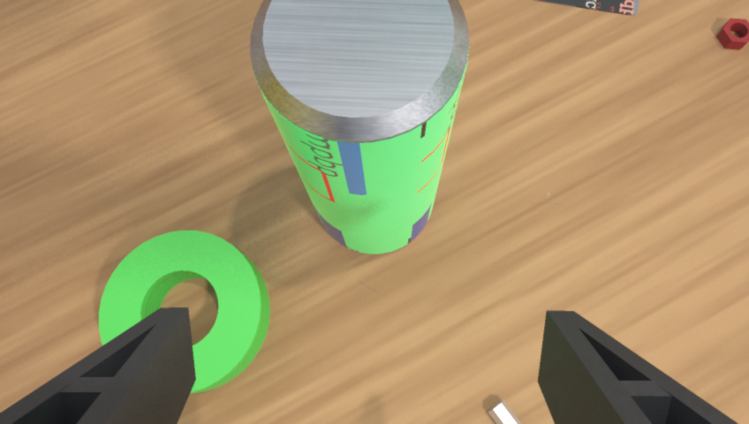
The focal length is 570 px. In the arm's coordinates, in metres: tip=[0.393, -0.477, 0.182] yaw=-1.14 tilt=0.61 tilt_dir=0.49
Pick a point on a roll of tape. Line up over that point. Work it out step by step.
Roll of tape: pixel (181, 264)
Spot straight below the gripper: (381, 362)
Offset right in the image ≈ -0.083 m
Offset up in the image ≈ 0.038 m
Image right, in the arm's axes = (cos(yaw), sin(yaw)) = (cos(-1.14), sin(-1.14)) = (0.418, -0.909)
Image up, in the arm's axes = (-sin(yaw), cos(yaw)) = (0.909, 0.418)
Move = offset right × image right + offset up × image up = -0.083 × (0.418, -0.909) + 0.038 × (0.909, 0.418) = (0.000, 0.091) m
Target = tip + move = (0.393, -0.477) + (0.000, 0.091) = (0.393, -0.386) m
Length of the move = √(0.000² + 0.091²) = 0.091 m
Lined up before the move (within 0.02 m)? 0.091 ≥ 0.02, so no
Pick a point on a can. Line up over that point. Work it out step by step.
Can: pixel (364, 107)
Spot straight below the gripper: (381, 362)
Offset right in the image ≈ -0.001 m
Offset up in the image ≈ 0.052 m
Image right, in the arm's axes = (cos(yaw), sin(yaw)) = (cos(-1.14), sin(-1.14)) = (0.418, -0.909)
Image up, in the arm's axes = (-sin(yaw), cos(yaw)) = (0.909, 0.418)
Move = offset right × image right + offset up × image up = -0.001 × (0.418, -0.909) + 0.052 × (0.909, 0.418) = (0.047, 0.023) m
Target = tip + move = (0.393, -0.477) + (0.047, 0.023) = (0.440, -0.454) m
Length of the move = √(0.047² + 0.023²) = 0.052 m
Lined up before the move (within 0.02 m)? 0.052 ≥ 0.02, so no
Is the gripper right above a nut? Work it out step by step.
Nut: pixel (730, 38)
Spot straight below the gripper: (381, 362)
Offset right in the image ≈ 0.166 m
Offset up in the image ≈ 0.150 m
Image right, in the arm's axes = (cos(yaw), sin(yaw)) = (cos(-1.14), sin(-1.14)) = (0.418, -0.909)
Image up, in the arm's axes = (-sin(yaw), cos(yaw)) = (0.909, 0.418)
Move = offset right × image right + offset up × image up = 0.166 × (0.418, -0.909) + 0.150 × (0.909, 0.418) = (0.206, -0.088) m
Target = tip + move = (0.393, -0.477) + (0.206, -0.088) = (0.599, -0.565) m
Length of the move = √(0.206² + (-0.088)²) = 0.224 m
Lined up (within 0.02 m)? 0.224 ≥ 0.02, so no
